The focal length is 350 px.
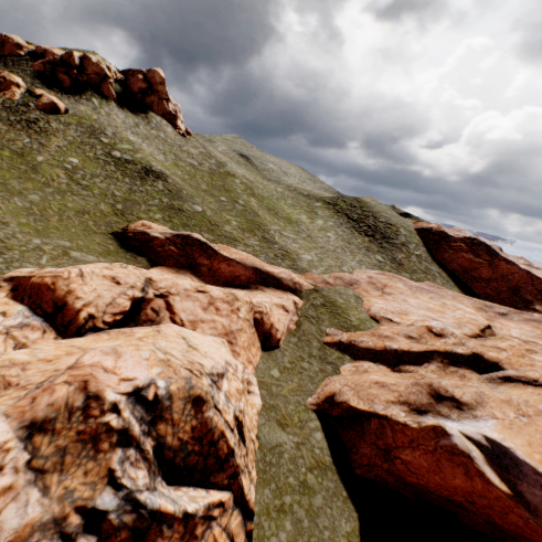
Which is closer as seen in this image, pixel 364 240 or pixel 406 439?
pixel 406 439

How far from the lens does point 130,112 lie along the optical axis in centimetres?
5346

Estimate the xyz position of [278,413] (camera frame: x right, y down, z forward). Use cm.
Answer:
(39, 875, 2244)

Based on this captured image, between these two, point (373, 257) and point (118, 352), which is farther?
point (373, 257)

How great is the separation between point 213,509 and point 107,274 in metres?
14.9

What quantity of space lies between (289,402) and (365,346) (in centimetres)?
912

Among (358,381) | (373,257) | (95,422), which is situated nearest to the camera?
(95,422)

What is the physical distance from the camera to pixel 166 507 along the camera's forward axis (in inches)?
471

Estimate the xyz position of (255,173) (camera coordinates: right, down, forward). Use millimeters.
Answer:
(-3445, -20670, 73712)

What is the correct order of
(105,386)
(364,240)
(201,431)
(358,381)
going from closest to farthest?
(105,386)
(201,431)
(358,381)
(364,240)

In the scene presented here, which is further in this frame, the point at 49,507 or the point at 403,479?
the point at 403,479

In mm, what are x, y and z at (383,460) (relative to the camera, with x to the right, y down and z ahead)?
(6100, 10389, 20585)

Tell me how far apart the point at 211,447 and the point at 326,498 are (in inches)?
324

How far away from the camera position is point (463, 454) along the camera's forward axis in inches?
702

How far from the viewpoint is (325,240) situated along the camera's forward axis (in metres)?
49.6

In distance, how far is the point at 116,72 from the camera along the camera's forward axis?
53.8 metres

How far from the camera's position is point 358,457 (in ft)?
70.0

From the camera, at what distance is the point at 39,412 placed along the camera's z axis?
39.5 ft

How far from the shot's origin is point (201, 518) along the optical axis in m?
12.9

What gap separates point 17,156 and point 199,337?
2948cm

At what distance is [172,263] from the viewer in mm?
30535

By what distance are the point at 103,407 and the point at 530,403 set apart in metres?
24.8

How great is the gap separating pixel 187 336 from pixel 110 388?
5.60 meters
